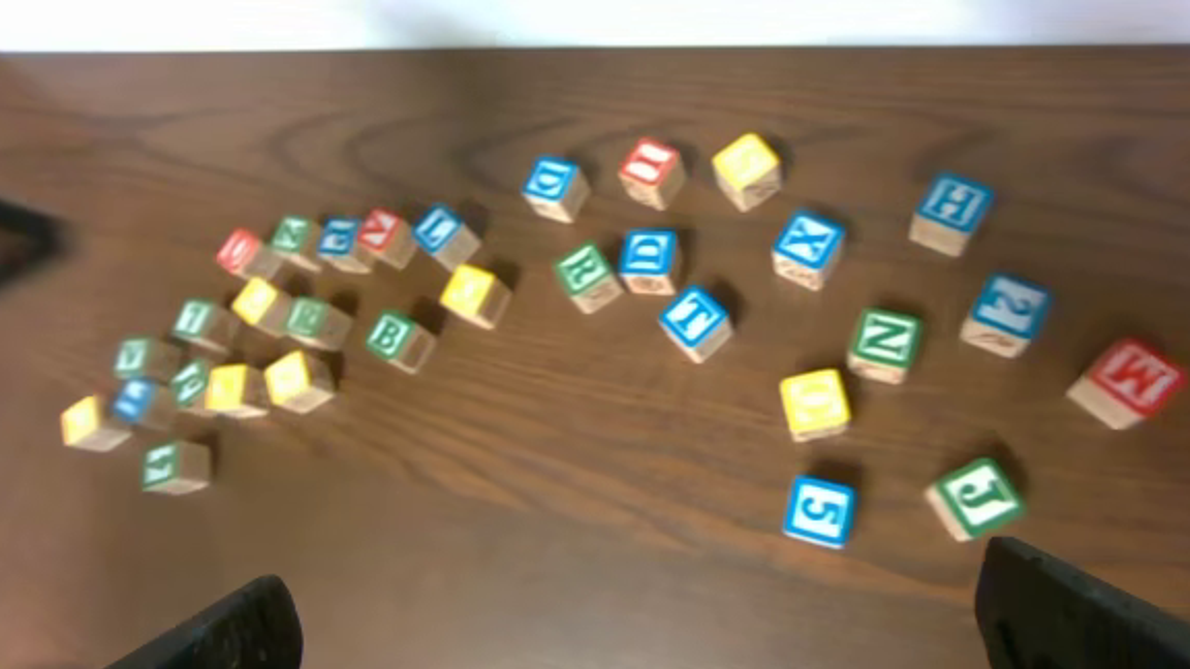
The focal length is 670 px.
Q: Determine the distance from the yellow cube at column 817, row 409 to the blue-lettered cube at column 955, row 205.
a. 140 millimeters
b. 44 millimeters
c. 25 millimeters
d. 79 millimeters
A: a
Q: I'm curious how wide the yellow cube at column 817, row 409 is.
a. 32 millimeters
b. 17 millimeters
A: a
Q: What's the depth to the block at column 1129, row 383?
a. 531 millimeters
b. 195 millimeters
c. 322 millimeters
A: c
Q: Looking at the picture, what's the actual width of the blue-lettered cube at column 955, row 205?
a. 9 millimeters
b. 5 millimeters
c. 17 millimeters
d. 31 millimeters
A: d
